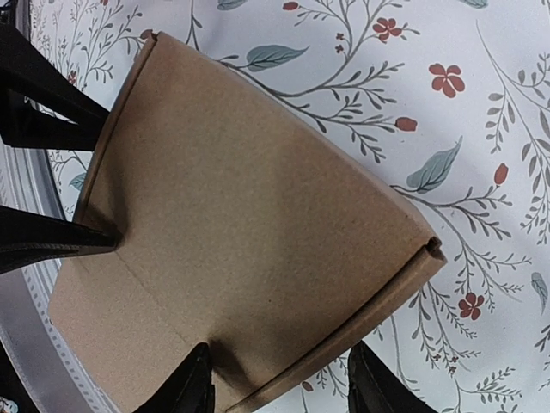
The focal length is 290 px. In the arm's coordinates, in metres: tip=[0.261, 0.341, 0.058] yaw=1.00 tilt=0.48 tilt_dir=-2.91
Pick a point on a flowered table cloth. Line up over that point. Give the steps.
Flowered table cloth: pixel (430, 89)
Going straight down, the gripper lands at: (279, 356)
Offset right in the picture ≈ 0.055 m
Offset up in the picture ≈ 0.099 m
Picture right, in the arm's axes = (cos(yaw), sin(yaw)) = (cos(1.00), sin(1.00)) = (0.540, 0.841)
Picture up, in the arm's axes = (-sin(yaw), cos(yaw)) = (-0.841, 0.540)
Move = offset right * picture right + offset up * picture up = 0.055 * (0.540, 0.841) + 0.099 * (-0.841, 0.540) = (-0.054, 0.100) m
New position = tip + move = (0.261, 0.341) + (-0.054, 0.100) = (0.207, 0.441) m
Distance to move = sqrt((-0.054)^2 + 0.100^2) = 0.114 m
Lined up to begin with (within 0.02 m)? 0.114 >= 0.02, so no
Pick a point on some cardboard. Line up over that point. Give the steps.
Cardboard: pixel (266, 249)
Going straight down, the gripper lands at: (279, 356)
Offset right in the picture ≈ 0.000 m
Offset up in the picture ≈ 0.042 m
Picture right, in the arm's axes = (cos(yaw), sin(yaw)) = (cos(1.00), sin(1.00)) = (0.540, 0.841)
Picture up, in the arm's axes = (-sin(yaw), cos(yaw)) = (-0.841, 0.540)
Move = offset right * picture right + offset up * picture up = 0.000 * (0.540, 0.841) + 0.042 * (-0.841, 0.540) = (-0.035, 0.023) m
New position = tip + move = (0.261, 0.341) + (-0.035, 0.023) = (0.226, 0.364) m
Distance to move = sqrt((-0.035)^2 + 0.023^2) = 0.042 m
Lined up to begin with (within 0.02 m)? 0.042 >= 0.02, so no
